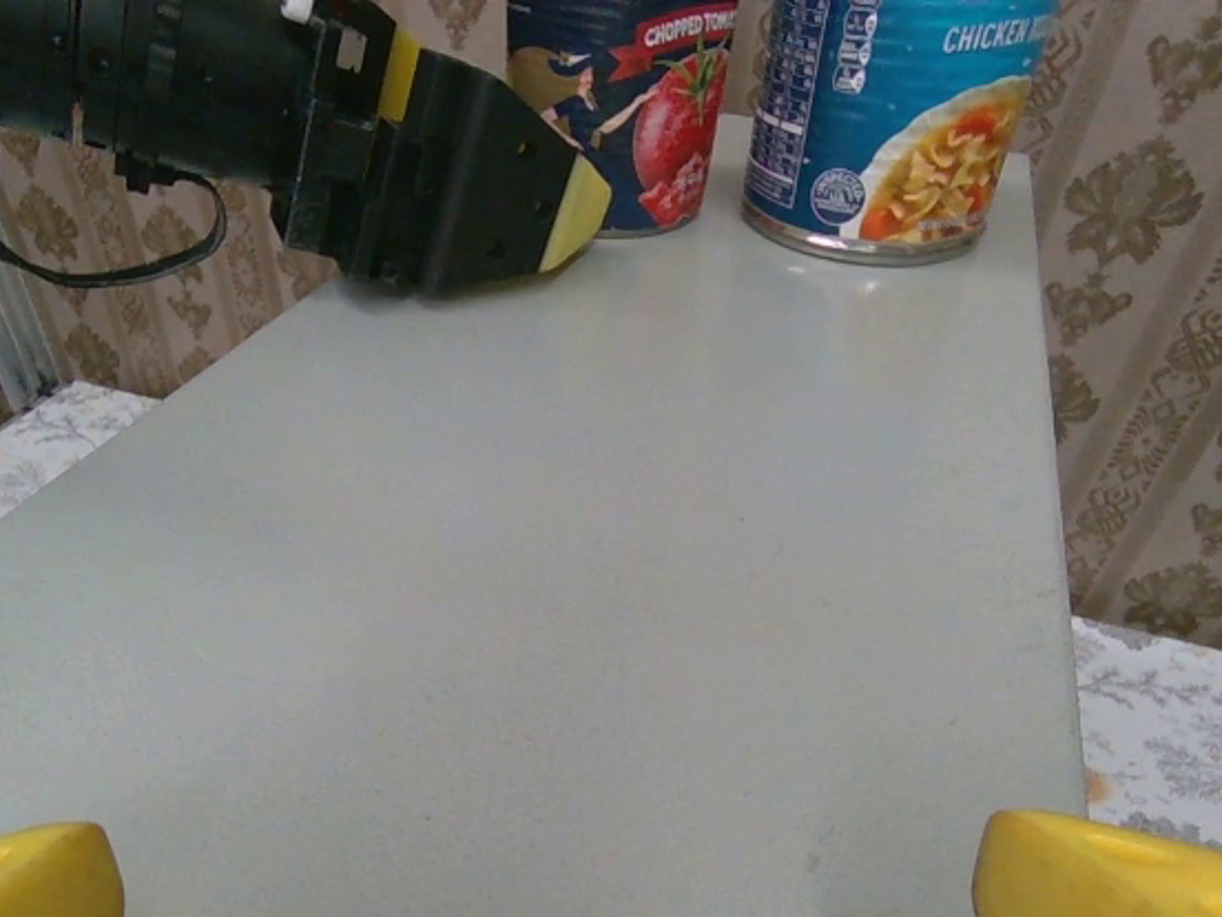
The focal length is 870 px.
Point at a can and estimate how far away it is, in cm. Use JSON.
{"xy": [893, 100], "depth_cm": 25.0}
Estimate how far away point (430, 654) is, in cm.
15.3
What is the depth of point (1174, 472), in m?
0.578
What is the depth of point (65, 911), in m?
0.084
